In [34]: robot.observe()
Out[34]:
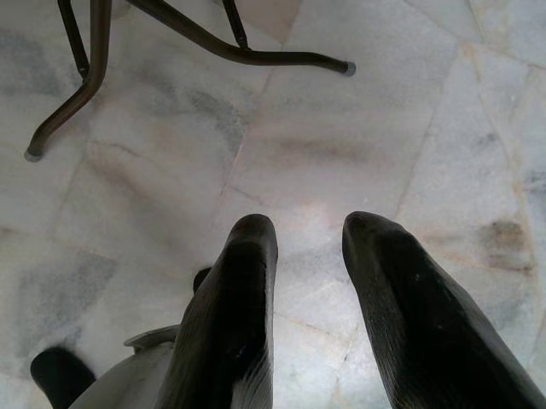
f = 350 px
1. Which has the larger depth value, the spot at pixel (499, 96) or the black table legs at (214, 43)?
spot at pixel (499, 96)
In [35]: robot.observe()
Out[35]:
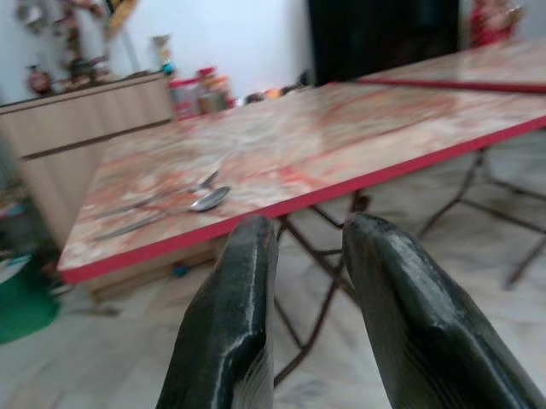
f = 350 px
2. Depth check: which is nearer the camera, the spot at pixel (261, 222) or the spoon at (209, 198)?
spot at pixel (261, 222)
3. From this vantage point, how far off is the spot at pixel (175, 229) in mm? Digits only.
399
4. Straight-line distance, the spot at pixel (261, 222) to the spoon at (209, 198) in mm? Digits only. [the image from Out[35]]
359
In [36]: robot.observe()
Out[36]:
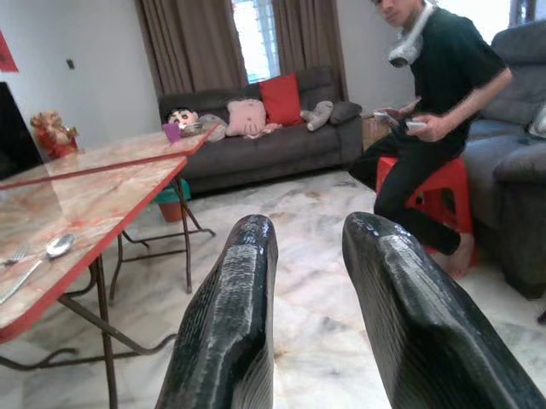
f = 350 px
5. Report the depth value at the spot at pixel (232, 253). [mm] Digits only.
72
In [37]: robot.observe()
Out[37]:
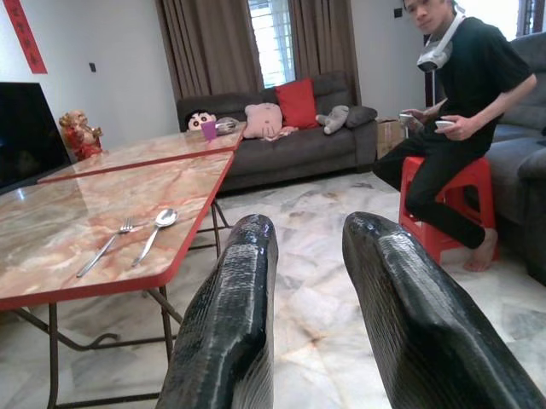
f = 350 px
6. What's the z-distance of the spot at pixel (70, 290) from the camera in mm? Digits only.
465
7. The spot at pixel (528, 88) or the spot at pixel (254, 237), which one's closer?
spot at pixel (254, 237)
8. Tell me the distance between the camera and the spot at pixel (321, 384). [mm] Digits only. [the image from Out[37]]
1086
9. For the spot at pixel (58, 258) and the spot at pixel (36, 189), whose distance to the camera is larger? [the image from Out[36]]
spot at pixel (36, 189)
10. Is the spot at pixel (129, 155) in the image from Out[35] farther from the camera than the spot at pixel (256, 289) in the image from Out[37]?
yes
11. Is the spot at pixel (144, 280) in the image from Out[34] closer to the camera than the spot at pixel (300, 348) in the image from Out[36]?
yes
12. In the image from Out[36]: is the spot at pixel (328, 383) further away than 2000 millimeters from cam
no
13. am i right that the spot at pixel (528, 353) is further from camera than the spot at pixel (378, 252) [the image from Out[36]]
yes
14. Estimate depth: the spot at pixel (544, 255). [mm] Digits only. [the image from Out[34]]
662
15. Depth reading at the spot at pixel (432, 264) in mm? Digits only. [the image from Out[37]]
67
